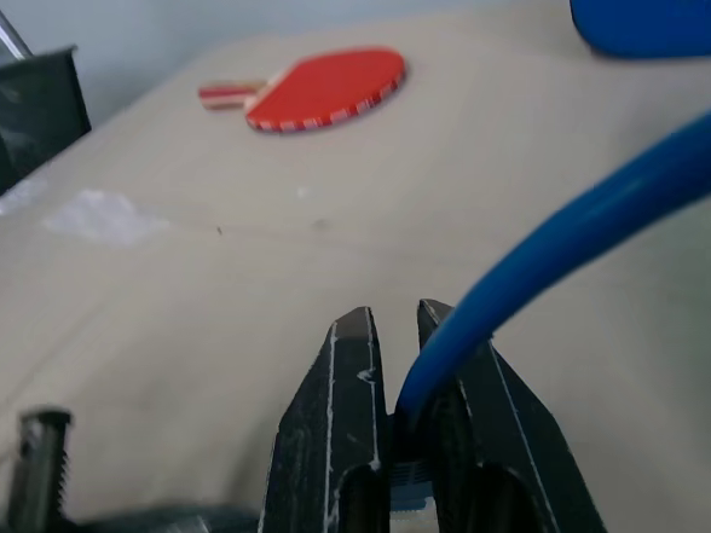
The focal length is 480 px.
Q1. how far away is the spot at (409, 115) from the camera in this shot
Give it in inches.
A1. about 14.8 inches

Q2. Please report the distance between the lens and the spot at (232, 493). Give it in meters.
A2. about 0.189 meters

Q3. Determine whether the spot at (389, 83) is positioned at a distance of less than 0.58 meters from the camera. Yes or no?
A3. yes

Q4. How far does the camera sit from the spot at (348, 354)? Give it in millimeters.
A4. about 74 millimeters

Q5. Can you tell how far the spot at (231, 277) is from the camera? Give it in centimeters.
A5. about 29.3 centimeters

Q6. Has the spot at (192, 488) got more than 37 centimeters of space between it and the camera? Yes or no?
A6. no

